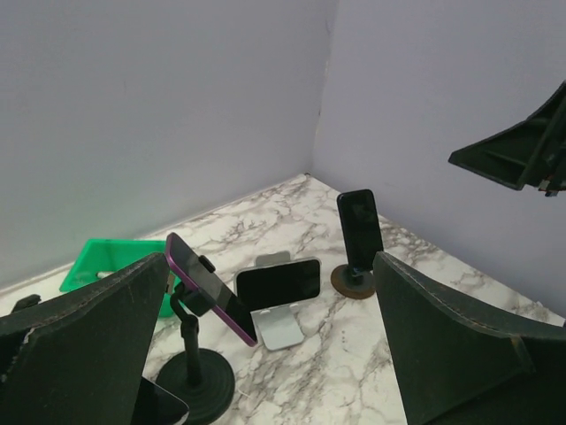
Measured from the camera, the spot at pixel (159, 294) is 0.140 m away.
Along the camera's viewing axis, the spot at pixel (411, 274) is 0.113 m out.
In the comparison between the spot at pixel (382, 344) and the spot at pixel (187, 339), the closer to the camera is the spot at pixel (187, 339).
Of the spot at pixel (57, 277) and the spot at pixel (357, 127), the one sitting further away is the spot at pixel (357, 127).
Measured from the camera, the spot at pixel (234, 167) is 0.855 m away.
